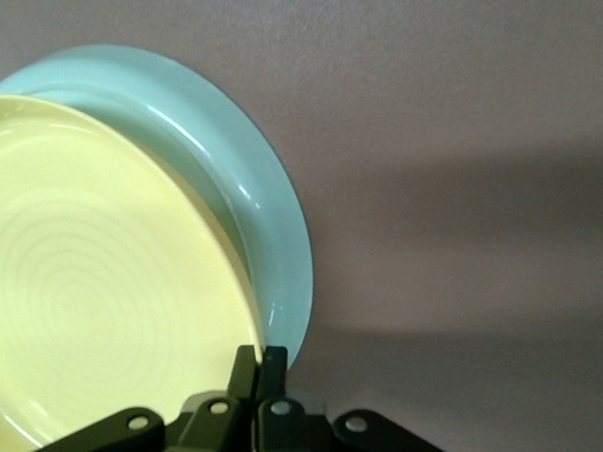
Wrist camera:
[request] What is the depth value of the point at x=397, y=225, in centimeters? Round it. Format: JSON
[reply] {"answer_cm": 17}
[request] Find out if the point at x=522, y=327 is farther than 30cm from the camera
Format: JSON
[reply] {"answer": false}
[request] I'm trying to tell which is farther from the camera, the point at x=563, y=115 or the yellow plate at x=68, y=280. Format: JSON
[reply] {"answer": "yellow plate at x=68, y=280"}
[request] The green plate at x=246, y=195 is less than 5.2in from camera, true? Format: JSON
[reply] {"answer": false}
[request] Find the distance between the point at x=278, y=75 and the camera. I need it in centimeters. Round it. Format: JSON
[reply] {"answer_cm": 16}
